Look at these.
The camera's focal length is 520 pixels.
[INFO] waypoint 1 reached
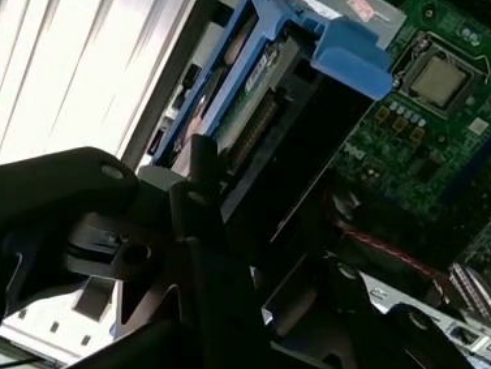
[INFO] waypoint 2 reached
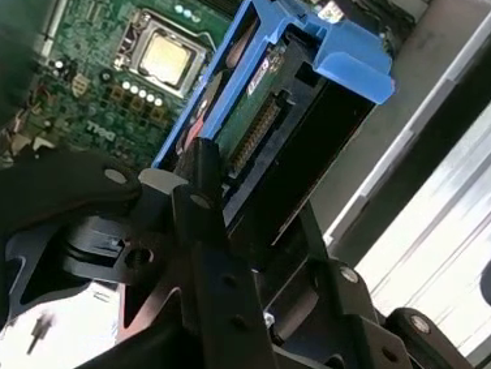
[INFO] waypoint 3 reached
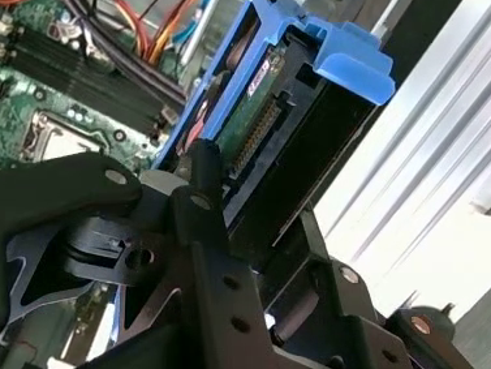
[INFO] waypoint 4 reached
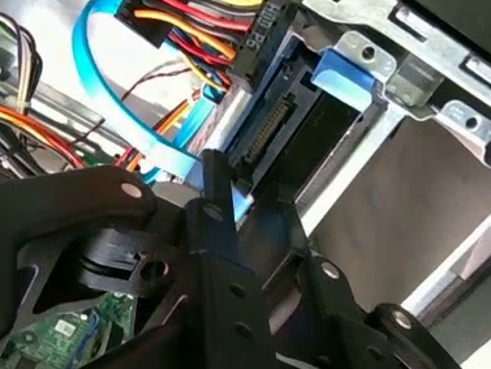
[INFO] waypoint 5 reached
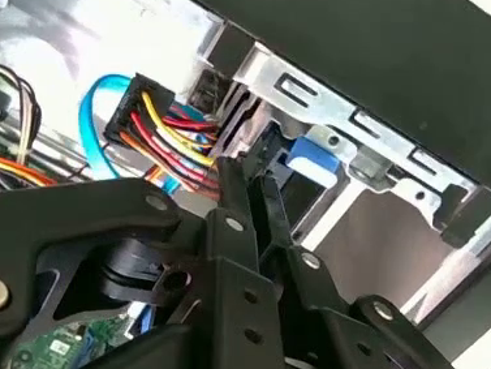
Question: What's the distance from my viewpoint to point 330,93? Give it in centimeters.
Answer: It's 14.9 centimeters away.

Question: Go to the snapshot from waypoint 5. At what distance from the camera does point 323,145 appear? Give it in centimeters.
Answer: About 16.7 centimeters from the camera.

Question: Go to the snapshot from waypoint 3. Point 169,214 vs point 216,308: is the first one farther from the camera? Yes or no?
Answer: Yes.

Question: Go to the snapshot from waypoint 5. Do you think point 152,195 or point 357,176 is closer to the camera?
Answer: That's point 152,195.

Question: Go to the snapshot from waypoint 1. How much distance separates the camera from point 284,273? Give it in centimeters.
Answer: I'd say 13.5 centimeters.

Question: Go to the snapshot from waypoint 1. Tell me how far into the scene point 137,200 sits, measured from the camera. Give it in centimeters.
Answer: Its depth is about 11.2 centimeters.

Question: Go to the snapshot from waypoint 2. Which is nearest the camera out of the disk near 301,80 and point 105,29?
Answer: The disk near 301,80.

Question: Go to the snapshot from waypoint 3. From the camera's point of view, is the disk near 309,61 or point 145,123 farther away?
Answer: Point 145,123.

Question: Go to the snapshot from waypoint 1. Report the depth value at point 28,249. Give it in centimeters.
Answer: I'd estimate 9.1 centimeters.

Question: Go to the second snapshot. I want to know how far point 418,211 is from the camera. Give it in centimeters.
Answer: Somewhere near 49.7 centimeters.

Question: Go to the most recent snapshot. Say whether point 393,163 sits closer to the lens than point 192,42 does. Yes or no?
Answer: No.

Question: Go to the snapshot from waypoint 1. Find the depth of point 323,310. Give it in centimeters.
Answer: Point 323,310 sits about 11.4 centimeters away.

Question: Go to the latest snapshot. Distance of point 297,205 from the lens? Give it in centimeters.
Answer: Roughly 18.3 centimeters.

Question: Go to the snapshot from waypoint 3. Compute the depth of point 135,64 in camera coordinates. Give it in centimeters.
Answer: Roughly 35.6 centimeters from the viewpoint.

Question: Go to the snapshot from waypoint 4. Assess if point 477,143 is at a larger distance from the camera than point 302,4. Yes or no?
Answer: Yes.

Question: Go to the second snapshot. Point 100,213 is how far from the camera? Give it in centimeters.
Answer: The camera is 10.5 centimeters from point 100,213.

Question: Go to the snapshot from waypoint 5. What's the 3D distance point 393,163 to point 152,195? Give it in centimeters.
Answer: They're about 9.1 centimeters apart.

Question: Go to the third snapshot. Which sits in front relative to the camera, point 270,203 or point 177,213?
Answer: Point 177,213 is closest.

